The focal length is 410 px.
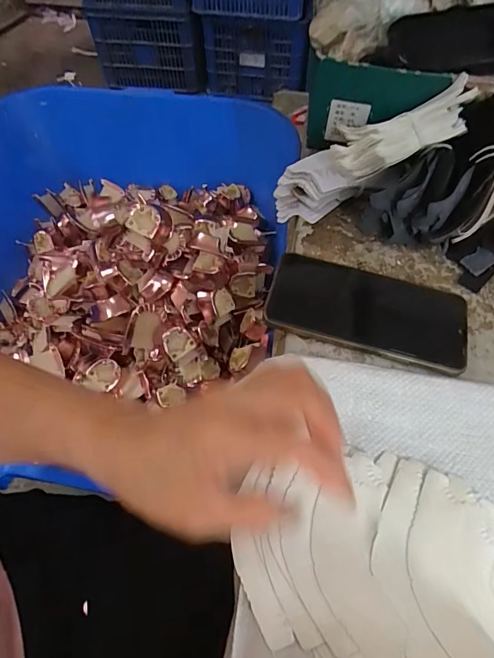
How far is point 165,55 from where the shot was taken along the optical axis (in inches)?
67.33

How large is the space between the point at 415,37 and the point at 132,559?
1.786 ft

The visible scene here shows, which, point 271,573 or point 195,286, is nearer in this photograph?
point 271,573

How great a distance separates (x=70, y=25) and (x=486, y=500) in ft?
8.337

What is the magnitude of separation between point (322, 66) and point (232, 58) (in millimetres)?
1594

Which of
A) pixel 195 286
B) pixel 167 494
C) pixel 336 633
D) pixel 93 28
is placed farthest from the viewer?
pixel 93 28

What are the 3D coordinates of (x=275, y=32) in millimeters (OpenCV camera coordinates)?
(116, -1193, 1606)

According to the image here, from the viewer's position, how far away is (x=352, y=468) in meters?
0.271

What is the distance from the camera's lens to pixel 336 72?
1.293 feet

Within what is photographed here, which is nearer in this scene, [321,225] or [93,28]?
[321,225]

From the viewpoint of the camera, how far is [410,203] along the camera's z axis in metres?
0.350

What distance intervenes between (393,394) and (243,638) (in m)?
0.182

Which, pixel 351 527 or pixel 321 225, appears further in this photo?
pixel 321 225

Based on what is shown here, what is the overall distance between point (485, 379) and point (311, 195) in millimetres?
223

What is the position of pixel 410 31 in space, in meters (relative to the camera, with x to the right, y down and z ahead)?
(0.150, -0.272, 0.363)

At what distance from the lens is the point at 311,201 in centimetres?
39.6

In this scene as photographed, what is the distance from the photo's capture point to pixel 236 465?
192 millimetres

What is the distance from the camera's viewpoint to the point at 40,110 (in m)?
0.693

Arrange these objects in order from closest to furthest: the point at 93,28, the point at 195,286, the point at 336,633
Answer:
the point at 336,633 < the point at 195,286 < the point at 93,28

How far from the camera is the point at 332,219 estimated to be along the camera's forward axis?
0.405m

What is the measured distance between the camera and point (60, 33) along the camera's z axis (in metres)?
2.049

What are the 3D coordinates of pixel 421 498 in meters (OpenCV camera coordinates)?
(0.114, 0.110, 0.266)

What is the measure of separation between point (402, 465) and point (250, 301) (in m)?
0.244
